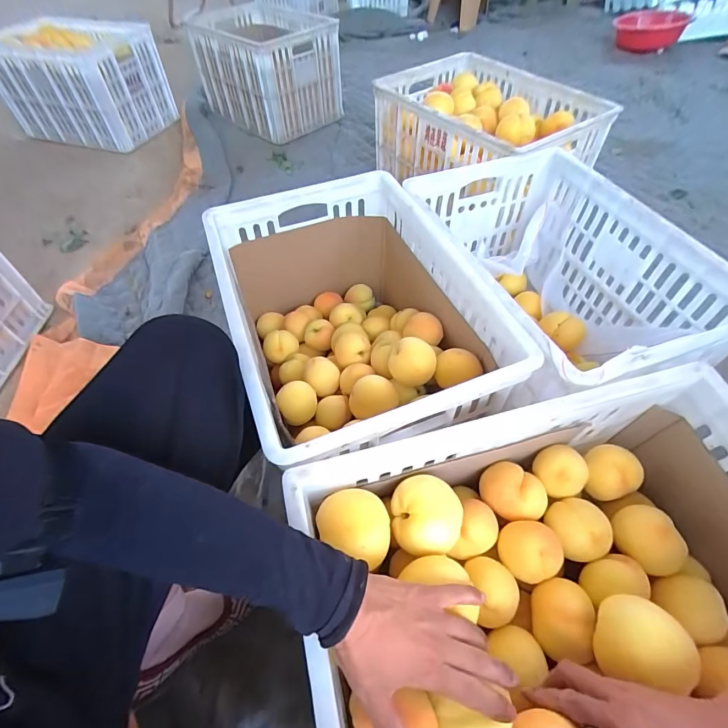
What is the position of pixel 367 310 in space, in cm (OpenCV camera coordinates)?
(0.8, -11.9, 90.1)

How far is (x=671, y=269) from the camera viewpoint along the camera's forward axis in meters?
0.653

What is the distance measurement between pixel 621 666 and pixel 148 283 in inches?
44.44

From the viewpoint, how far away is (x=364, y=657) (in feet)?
1.009

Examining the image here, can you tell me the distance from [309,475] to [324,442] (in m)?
0.040

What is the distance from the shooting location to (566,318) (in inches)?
30.32

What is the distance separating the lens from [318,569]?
31.5cm

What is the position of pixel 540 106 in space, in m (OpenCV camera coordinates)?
(0.477, -0.695, 1.083)

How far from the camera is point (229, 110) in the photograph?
1.594 metres

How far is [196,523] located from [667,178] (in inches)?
62.84

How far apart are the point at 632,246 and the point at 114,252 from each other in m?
1.262

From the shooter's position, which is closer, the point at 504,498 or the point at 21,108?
the point at 504,498

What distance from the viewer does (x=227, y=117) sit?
164.1 centimetres

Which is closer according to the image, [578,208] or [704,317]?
[704,317]

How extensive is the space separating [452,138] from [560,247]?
1.134 ft

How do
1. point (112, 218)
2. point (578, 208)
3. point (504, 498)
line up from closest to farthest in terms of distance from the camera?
point (504, 498), point (578, 208), point (112, 218)

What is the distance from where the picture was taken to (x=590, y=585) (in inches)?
18.21

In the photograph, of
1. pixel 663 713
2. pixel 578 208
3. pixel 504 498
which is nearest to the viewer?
pixel 663 713

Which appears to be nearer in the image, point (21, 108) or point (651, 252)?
point (651, 252)

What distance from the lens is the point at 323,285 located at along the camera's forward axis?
2.916 feet

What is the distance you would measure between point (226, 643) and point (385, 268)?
71.8 centimetres

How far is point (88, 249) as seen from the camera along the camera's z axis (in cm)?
116.1

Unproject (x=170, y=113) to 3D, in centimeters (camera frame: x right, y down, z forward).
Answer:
(-75.5, -97.6, 156.3)
